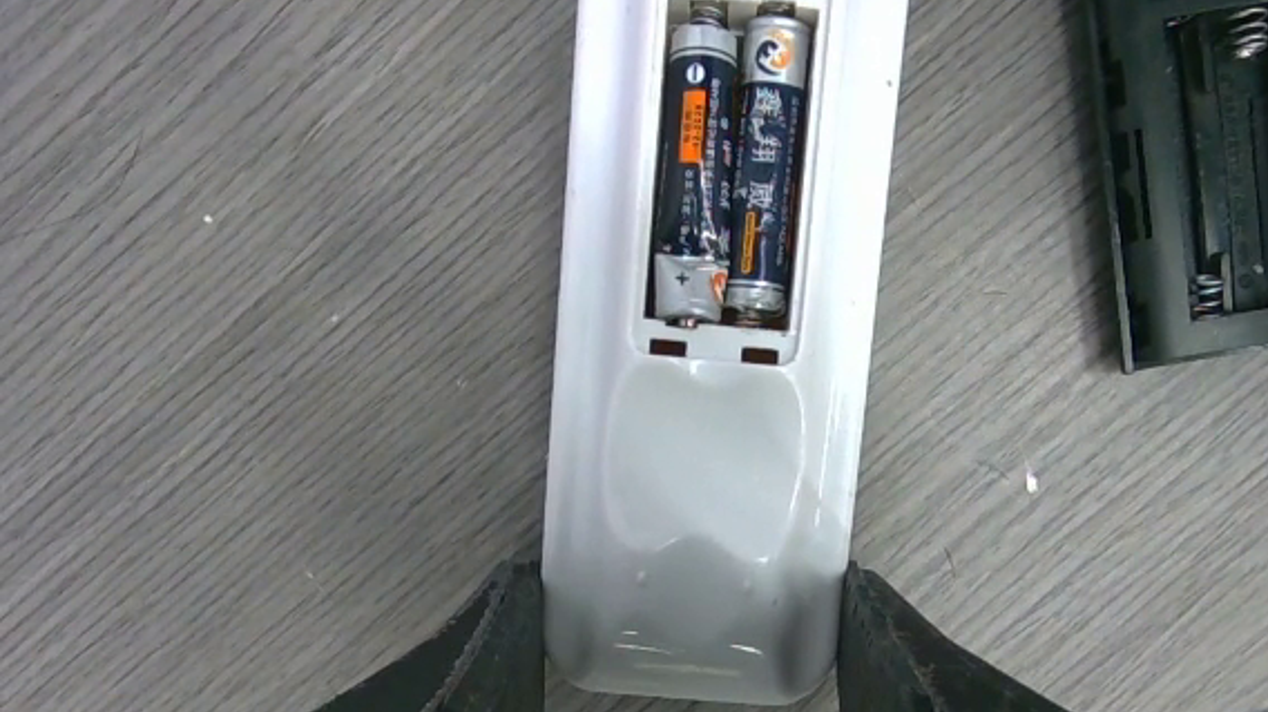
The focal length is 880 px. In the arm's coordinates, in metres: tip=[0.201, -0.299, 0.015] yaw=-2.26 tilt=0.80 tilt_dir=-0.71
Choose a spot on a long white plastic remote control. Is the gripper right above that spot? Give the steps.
Long white plastic remote control: at (704, 503)
Spot straight below the gripper: (696, 591)
Error right in the picture ≈ 0.001 m
Error up in the picture ≈ 0.018 m
Picture right, in the arm's axes = (cos(yaw), sin(yaw)) = (cos(-2.26), sin(-2.26)) = (-0.636, -0.772)
Picture up, in the arm's axes = (-sin(yaw), cos(yaw)) = (0.772, -0.636)
Move = error right * picture right + error up * picture up = 0.001 * (-0.636, -0.772) + 0.018 * (0.772, -0.636) = (0.013, -0.012) m
New position = tip + move = (0.201, -0.299) + (0.013, -0.012) = (0.214, -0.311) m
Length of the move = sqrt(0.013^2 + (-0.012)^2) = 0.018 m
Lined up (within 0.02 m)? 0.018 < 0.02, so yes
